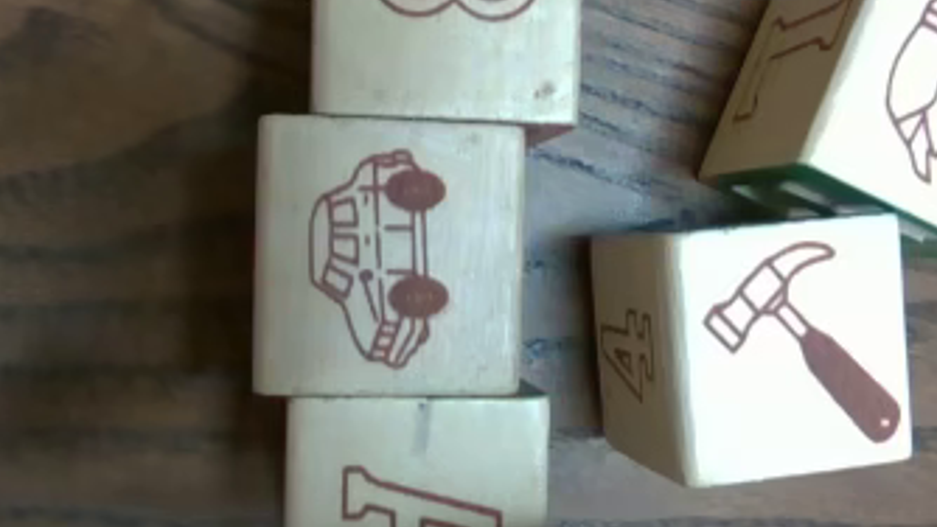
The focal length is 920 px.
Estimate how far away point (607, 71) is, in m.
0.137
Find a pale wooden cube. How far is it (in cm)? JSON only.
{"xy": [747, 312], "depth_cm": 10.8}
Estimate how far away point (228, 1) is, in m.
0.128
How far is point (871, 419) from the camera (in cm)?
11.0
